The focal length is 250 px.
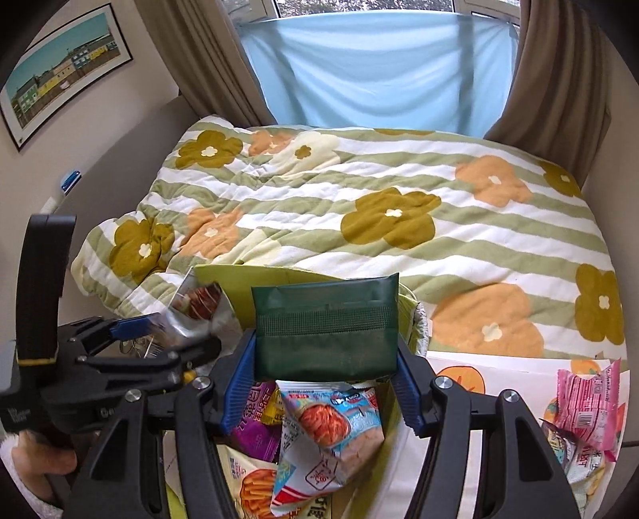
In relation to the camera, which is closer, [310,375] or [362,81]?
[310,375]

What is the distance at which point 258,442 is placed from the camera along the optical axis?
19.8 centimetres

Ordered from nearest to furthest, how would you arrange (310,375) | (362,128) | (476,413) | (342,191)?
1. (476,413)
2. (310,375)
3. (342,191)
4. (362,128)

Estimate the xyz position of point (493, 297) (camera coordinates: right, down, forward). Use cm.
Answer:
(39.3, 5.7, 45.4)

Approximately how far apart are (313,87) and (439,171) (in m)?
0.838

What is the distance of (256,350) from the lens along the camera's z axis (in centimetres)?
10.7

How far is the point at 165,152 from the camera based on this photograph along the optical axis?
3.070ft

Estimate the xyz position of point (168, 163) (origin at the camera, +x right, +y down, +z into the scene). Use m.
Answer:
(-0.668, -0.481, 0.849)

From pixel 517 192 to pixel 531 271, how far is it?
312 millimetres

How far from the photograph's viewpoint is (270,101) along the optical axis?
1117 mm

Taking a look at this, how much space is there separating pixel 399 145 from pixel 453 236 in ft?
1.463

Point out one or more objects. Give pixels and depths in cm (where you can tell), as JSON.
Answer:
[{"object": "snack packets", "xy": [332, 431]}, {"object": "dark green pouch", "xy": [326, 323], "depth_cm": 10.4}]

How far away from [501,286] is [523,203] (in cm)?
35.5

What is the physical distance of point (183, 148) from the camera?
883mm

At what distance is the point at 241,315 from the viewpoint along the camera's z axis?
0.270m

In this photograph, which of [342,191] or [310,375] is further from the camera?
[342,191]

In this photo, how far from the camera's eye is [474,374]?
23.6 cm

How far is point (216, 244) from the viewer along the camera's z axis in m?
0.720
